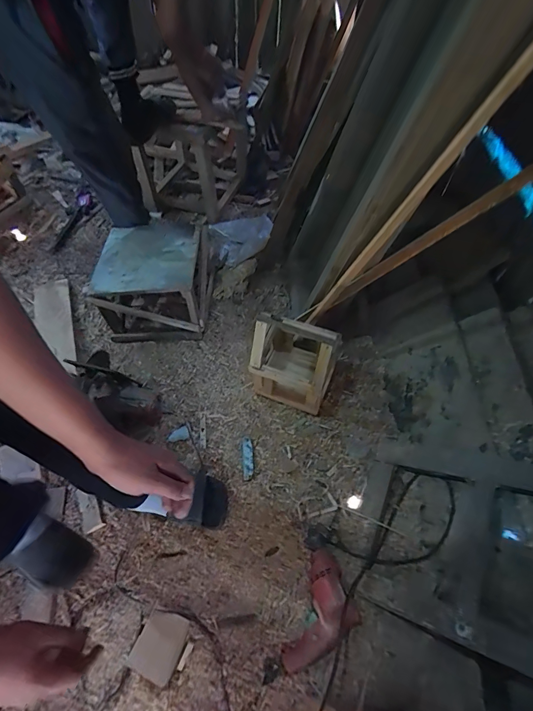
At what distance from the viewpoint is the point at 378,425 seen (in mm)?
1049

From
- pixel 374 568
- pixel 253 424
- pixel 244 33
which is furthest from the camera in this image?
pixel 244 33

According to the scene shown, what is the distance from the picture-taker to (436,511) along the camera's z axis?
89.9cm

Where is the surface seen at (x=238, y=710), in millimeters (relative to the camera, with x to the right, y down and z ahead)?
(-54, 688, 727)

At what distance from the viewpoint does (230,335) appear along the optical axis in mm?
1270

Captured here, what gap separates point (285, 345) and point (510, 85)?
2.605 ft

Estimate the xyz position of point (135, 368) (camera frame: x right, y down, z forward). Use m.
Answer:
(-0.429, 0.041, 1.229)

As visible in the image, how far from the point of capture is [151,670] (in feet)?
2.570

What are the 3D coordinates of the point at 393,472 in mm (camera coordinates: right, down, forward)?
(318, 293, 939)

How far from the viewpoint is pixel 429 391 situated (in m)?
1.042

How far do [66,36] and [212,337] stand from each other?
32.05 inches

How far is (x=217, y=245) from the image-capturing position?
1508mm

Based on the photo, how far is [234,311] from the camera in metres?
1.306

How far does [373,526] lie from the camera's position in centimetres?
88.9

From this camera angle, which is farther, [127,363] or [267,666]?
[127,363]

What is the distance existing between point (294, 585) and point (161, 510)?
1.155ft

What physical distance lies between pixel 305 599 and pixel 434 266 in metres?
1.038

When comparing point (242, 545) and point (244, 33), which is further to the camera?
point (244, 33)

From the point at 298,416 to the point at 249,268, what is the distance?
24.15 inches

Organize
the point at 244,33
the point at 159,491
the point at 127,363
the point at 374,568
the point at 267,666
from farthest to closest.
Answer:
the point at 244,33
the point at 127,363
the point at 374,568
the point at 267,666
the point at 159,491

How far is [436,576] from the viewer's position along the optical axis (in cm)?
80.9

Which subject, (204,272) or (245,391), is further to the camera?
(204,272)

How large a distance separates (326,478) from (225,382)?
1.366ft
